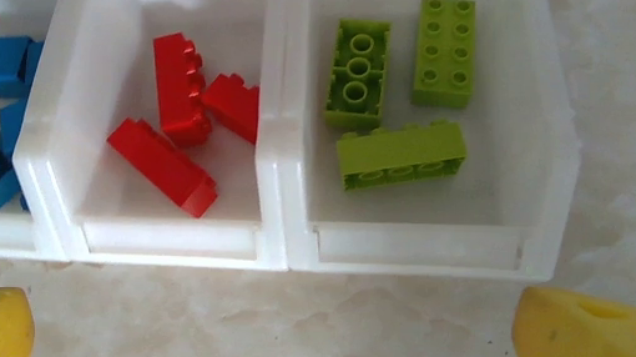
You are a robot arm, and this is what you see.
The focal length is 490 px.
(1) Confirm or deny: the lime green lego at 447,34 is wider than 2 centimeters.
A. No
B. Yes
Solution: B. Yes
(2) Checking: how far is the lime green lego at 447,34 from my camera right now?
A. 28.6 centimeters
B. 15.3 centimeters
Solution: A. 28.6 centimeters
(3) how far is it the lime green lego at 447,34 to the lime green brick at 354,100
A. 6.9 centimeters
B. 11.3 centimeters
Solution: A. 6.9 centimeters
